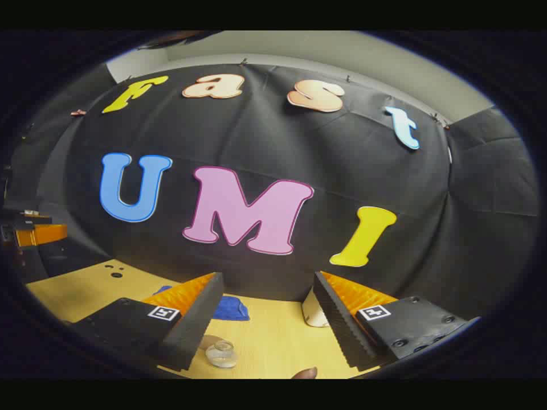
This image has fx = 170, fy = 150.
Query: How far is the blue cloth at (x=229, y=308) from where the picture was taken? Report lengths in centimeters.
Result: Around 53.2 cm
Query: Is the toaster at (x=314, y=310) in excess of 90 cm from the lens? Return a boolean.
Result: False
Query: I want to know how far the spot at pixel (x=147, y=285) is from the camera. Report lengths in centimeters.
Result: Around 50.3 cm
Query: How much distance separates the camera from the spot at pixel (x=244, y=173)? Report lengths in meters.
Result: Around 0.475 m
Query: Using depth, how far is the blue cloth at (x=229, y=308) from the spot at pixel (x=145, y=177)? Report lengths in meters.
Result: Around 0.632 m
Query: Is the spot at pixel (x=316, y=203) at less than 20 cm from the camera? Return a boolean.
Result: False
